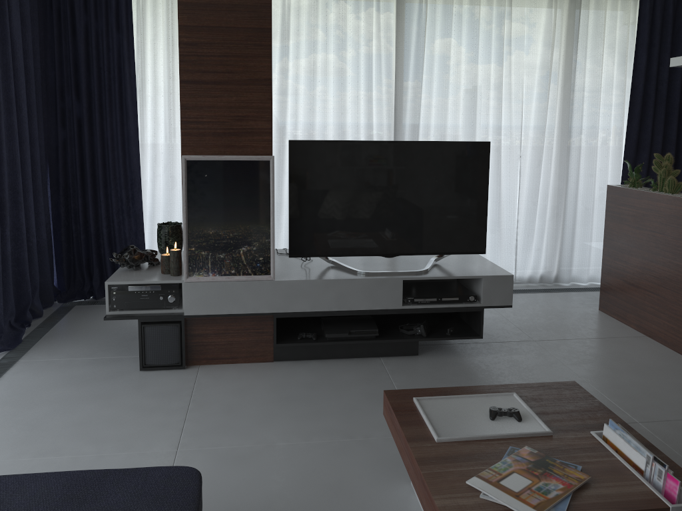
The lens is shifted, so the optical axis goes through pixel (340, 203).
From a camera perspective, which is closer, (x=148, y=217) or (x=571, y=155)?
(x=148, y=217)

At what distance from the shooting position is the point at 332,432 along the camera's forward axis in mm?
2653

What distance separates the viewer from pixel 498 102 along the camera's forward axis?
491 cm

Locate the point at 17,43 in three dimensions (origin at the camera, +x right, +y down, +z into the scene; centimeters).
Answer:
(-210, -104, 383)

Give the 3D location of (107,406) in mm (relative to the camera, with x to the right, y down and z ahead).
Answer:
(-1139, 995, 2870)

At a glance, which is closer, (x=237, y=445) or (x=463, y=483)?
(x=463, y=483)

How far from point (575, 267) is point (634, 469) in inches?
144

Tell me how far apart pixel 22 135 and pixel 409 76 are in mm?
2900

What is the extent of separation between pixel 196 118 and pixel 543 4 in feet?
10.6

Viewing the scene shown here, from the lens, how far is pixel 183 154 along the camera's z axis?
10.6 feet

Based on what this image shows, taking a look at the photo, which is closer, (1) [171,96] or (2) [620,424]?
(2) [620,424]

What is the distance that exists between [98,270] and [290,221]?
6.50 feet

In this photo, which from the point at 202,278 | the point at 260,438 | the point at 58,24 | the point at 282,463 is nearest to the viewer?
the point at 282,463

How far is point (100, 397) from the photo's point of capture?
2968mm

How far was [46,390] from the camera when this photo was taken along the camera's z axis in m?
3.04

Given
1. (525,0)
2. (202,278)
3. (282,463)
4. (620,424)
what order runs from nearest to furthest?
(620,424)
(282,463)
(202,278)
(525,0)

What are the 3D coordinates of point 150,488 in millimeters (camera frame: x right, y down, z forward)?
(-566, 848, 1750)

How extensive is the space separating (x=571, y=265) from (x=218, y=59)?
11.9ft

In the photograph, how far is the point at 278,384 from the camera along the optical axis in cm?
314

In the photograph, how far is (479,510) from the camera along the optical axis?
159 cm

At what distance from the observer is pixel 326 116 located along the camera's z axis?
479 centimetres

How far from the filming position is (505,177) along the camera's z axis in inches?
199

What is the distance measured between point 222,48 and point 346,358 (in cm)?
191
